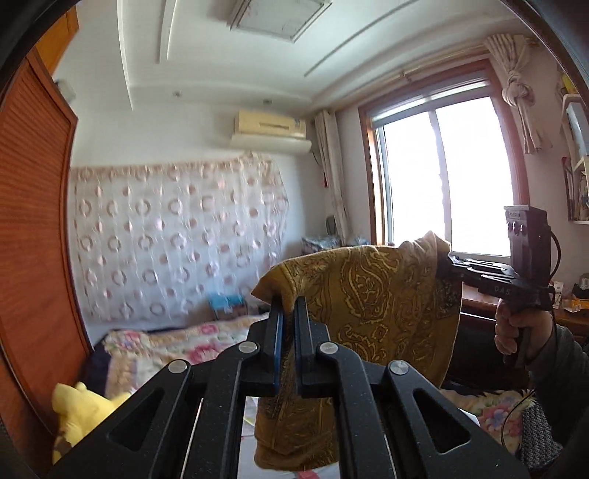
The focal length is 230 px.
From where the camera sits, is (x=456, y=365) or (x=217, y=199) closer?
(x=456, y=365)

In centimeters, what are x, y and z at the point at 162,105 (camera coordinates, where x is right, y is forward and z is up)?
(-124.1, 165.6, 140.0)

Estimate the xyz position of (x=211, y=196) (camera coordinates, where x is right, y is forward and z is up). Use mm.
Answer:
(-723, 1999, 487)

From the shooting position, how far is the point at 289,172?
2.38 metres

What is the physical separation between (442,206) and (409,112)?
0.92m

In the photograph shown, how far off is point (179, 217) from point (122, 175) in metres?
0.70

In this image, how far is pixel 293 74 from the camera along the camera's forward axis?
164.5cm

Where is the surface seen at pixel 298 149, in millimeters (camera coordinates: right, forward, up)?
(97, 2246, 1049)

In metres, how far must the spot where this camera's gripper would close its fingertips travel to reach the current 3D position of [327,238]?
2.29

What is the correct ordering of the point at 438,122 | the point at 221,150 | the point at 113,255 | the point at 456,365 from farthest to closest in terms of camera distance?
1. the point at 221,150
2. the point at 113,255
3. the point at 438,122
4. the point at 456,365

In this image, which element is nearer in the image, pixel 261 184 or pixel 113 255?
pixel 113 255

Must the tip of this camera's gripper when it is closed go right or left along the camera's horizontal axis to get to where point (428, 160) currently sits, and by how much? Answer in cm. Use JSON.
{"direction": "right", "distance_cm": 117.9}

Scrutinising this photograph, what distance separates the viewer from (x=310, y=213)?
8.404 ft

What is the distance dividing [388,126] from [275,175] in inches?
50.29

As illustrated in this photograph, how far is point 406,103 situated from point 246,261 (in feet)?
7.17

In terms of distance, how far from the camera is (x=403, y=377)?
0.07 meters

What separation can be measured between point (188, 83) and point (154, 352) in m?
2.15

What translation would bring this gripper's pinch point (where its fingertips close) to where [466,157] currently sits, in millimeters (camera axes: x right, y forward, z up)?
(1376, 1125, 742)

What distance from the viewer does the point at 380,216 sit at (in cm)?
205.0

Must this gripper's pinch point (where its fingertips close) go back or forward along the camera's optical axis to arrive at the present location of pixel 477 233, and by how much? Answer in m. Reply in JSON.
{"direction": "forward", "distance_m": 1.140}

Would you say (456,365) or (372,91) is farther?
(372,91)

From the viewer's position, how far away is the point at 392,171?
75.17 inches

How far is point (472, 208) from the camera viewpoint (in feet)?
4.22

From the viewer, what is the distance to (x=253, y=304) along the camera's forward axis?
2158 mm

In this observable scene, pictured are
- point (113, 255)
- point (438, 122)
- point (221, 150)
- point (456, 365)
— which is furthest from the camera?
point (221, 150)

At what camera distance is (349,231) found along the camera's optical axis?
2.33m

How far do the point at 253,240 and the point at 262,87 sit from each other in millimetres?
1555
